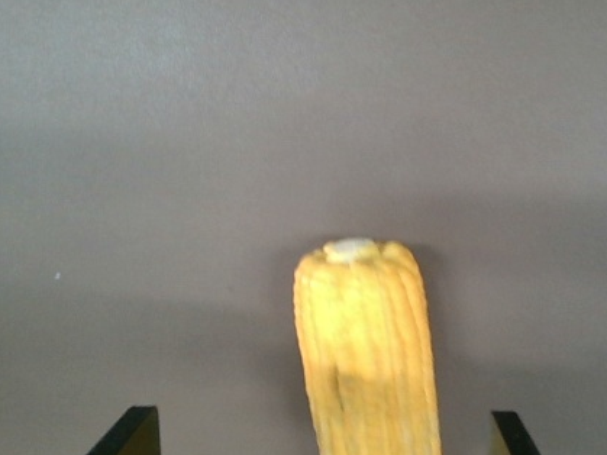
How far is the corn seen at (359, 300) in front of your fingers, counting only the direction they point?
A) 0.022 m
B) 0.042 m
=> B) 0.042 m
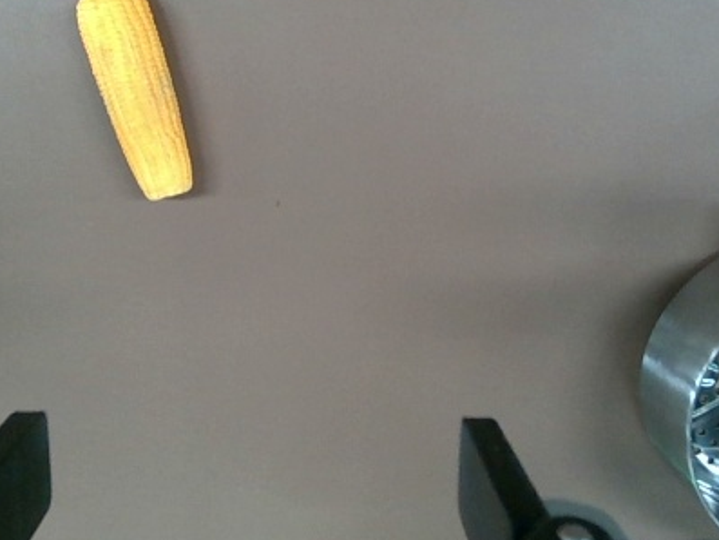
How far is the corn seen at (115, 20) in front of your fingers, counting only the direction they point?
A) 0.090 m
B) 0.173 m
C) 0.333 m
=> C) 0.333 m
